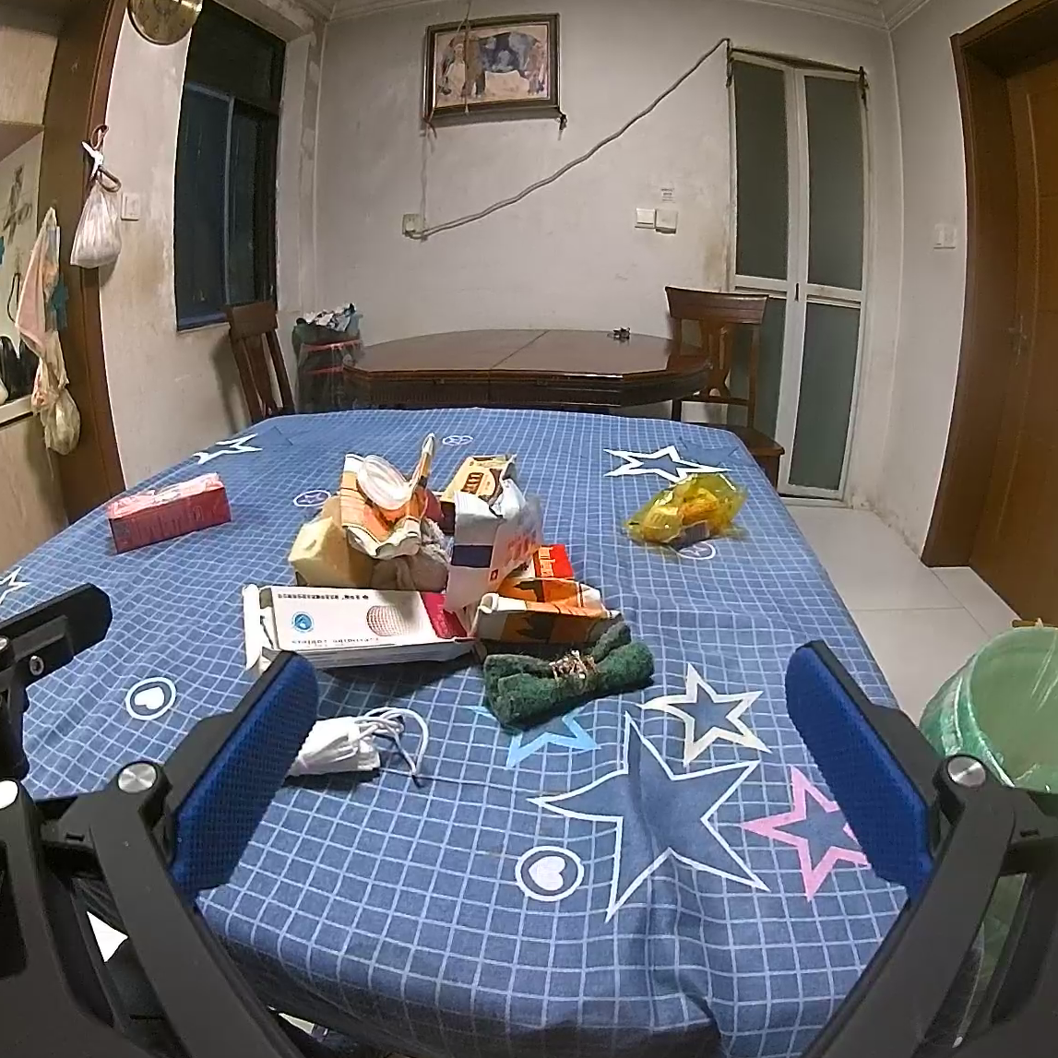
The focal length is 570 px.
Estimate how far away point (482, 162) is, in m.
2.067
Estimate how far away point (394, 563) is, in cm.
35.1
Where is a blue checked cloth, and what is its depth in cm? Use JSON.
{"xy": [634, 890], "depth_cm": 18.4}
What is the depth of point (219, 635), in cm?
33.0
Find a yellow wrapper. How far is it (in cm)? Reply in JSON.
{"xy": [700, 507], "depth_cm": 46.9}
